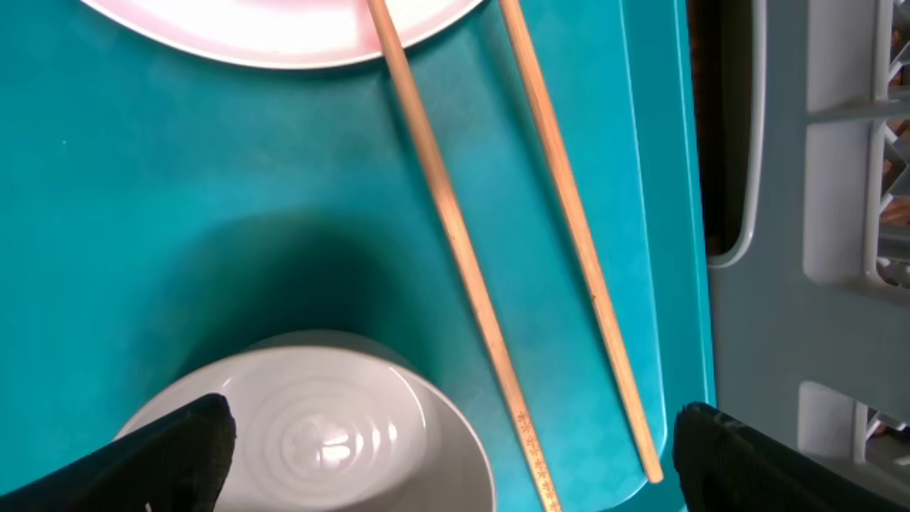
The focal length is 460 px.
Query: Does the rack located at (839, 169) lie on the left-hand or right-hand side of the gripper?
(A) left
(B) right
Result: (B)
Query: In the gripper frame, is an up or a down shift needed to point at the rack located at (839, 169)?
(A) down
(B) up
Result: (B)
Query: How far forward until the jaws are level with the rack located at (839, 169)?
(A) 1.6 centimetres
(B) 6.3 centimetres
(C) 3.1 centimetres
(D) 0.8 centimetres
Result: (B)
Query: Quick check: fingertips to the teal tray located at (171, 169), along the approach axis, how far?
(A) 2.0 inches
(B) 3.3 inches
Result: (B)
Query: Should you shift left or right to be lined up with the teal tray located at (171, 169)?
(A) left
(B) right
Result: (A)
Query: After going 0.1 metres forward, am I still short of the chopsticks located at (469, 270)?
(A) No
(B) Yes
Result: (A)
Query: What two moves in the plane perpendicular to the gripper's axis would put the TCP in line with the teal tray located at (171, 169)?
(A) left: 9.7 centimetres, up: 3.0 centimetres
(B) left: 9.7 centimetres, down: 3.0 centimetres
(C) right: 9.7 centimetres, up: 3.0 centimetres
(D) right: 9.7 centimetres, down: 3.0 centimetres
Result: (A)
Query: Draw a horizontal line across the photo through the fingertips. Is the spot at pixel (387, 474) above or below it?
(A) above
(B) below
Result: (B)
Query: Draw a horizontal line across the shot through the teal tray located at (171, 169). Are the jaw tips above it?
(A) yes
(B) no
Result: (B)
